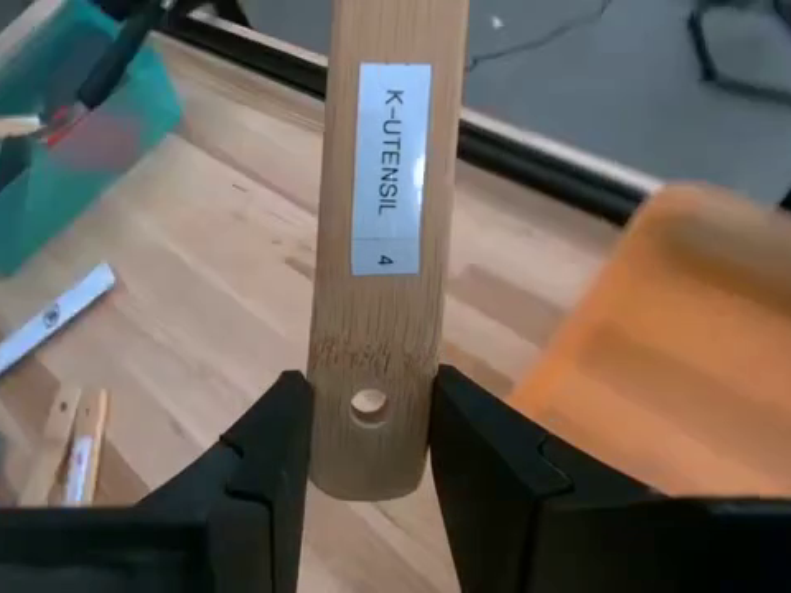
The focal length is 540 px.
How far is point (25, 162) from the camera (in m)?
0.48
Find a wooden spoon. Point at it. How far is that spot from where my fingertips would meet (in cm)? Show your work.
Where the fingertips would meet: at (374, 386), depth ≈ 10.9 cm
Wooden spoon: at (386, 198), depth ≈ 9.3 cm
Forward = object depth - fingertip depth = 9.3 - 10.9 = -1.6 cm
Right of the fingertips ≈ 0.1 cm
Down from the fingertips ≈ -3.5 cm
Straight-line distance = √(forward² + right² + down²) = √((-1.6)² + 0.1² + (-3.5)²) = 3.8 cm
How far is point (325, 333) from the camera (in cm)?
9.7
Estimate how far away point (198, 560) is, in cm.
3.6
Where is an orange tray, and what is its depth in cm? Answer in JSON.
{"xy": [707, 348], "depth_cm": 29.2}
